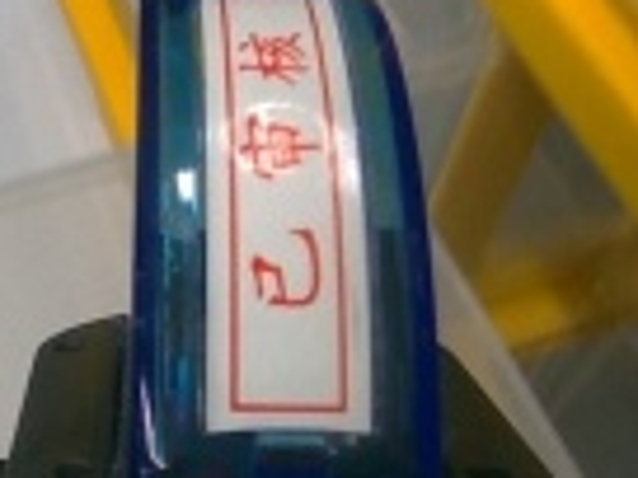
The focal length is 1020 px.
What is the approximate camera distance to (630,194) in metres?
0.13

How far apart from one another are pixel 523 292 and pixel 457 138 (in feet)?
0.20

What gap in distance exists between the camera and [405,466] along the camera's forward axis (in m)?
0.07

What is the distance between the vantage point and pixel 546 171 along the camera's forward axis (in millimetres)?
190

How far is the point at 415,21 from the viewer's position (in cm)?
17.9

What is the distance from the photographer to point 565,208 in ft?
0.67

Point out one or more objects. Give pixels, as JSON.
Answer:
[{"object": "blue stamp", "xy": [279, 288]}]

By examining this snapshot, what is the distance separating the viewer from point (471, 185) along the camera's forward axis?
0.608 feet

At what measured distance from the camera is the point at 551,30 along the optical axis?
0.14m

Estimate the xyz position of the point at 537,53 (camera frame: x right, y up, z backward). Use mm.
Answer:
(28, 24, -145)

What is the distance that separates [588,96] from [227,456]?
3.30 inches

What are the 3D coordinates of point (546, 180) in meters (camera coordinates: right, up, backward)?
(0.039, 0.010, -0.193)

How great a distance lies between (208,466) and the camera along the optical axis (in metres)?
0.07
